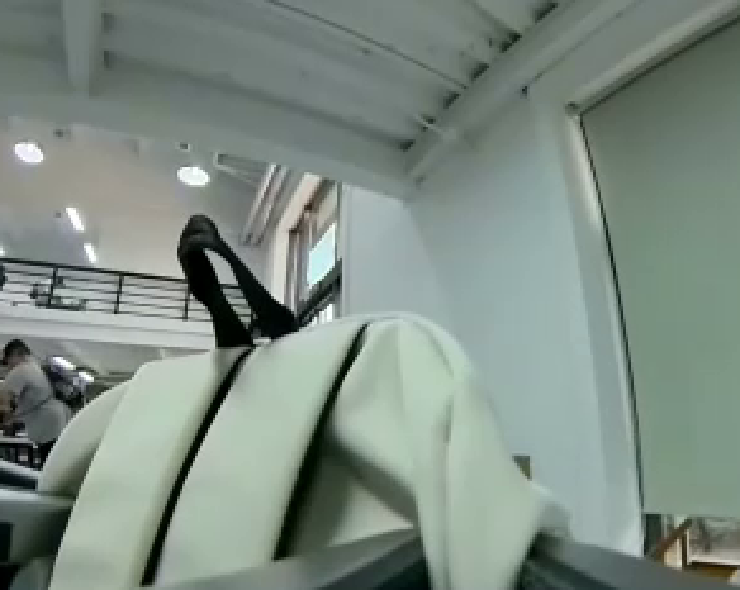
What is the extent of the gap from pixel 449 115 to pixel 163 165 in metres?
6.741

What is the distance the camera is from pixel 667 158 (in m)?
1.162

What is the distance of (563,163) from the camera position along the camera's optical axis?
141.4 centimetres

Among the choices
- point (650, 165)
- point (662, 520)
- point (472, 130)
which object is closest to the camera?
point (662, 520)

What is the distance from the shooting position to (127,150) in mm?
6822

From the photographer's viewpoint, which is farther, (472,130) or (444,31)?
(472,130)

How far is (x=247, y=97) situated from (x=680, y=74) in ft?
6.864

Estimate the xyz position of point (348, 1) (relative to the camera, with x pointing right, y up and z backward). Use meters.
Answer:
(-0.150, 1.289, -1.536)

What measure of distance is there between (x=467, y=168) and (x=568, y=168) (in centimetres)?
69.2

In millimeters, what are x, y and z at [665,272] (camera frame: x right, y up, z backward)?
(1053, 112, -1131)

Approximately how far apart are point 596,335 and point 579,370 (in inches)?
5.69

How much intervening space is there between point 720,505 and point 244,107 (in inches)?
109.13

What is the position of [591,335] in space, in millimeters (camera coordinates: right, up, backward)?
(759, -129, -1169)

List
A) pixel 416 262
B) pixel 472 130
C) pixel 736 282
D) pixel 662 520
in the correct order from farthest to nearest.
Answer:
1. pixel 416 262
2. pixel 472 130
3. pixel 662 520
4. pixel 736 282

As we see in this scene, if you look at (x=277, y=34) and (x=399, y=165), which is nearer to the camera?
(x=277, y=34)

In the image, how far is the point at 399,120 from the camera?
2243 mm

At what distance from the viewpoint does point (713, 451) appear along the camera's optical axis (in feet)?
2.809

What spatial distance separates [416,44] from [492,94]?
0.445m

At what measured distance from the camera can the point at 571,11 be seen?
1338 mm

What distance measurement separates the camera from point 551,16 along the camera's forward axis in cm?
144.4

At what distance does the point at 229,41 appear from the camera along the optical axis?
1.740m

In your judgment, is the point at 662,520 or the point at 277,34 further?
the point at 277,34

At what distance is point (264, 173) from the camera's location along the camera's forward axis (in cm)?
615.9
